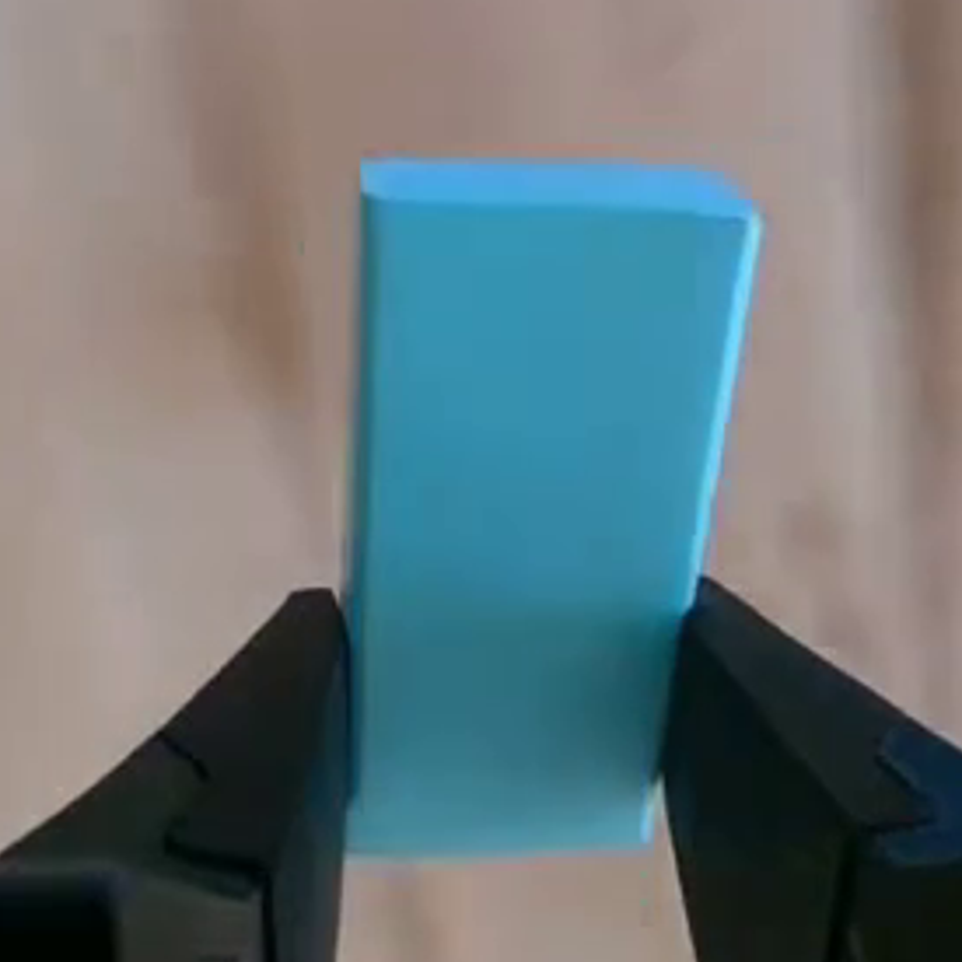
Prompt: I'd like to know the width of the teal block. (Unit: millimeters) Number only.
Response: 28

Prompt: Okay, and how long is the teal block (millimeters)? Number only.
Response: 59

Prompt: Checking: how far is the teal block from my camera right now (millimeters)? Number only.
Response: 83

